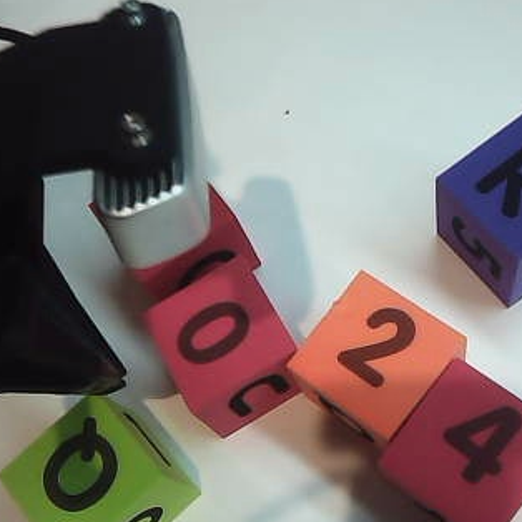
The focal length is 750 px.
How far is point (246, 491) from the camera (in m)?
0.34
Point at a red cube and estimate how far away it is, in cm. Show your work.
Location: (472, 451)
Opposite edges: (429, 508), (514, 396)
Size in the image = √((514 - 429)² + (508 - 396)²) = 141 px
Actual size ≈ 5.2 cm
Depth = focal length × actual size / size in the image = 750 × 5.2 / 141 = 27.7 cm
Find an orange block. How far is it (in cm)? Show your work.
Location: (376, 353)
Opposite edges: (335, 411), (417, 306)
Size in the image = √((417 - 335)² + (411 - 306)²) = 133 px
Actual size ≈ 5.2 cm
Depth = focal length × actual size / size in the image = 750 × 5.2 / 133 = 29.3 cm
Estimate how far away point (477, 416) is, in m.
0.28
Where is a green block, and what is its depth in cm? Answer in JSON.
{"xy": [98, 486], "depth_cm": 29.7}
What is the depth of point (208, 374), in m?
0.30
